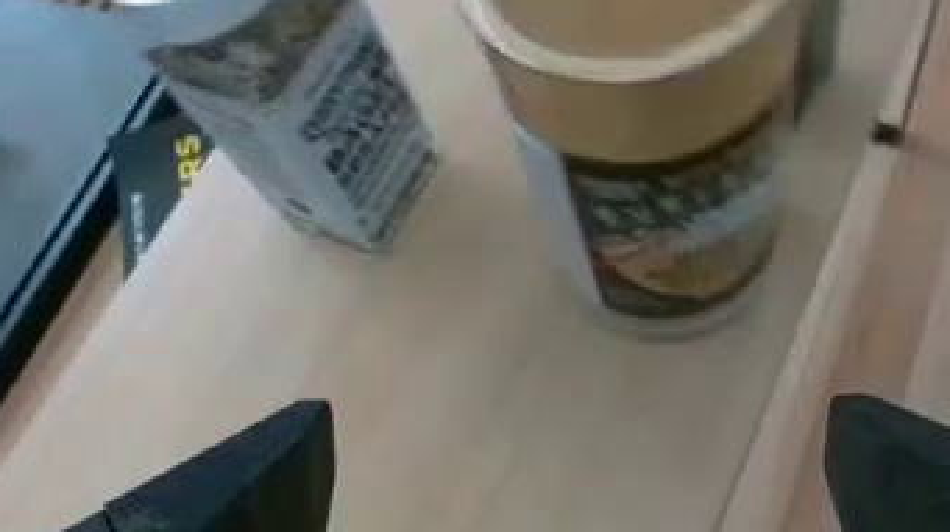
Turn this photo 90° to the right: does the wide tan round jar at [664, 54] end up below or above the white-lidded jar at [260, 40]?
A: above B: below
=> B
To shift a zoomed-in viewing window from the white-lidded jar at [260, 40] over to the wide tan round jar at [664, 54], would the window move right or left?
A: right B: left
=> A
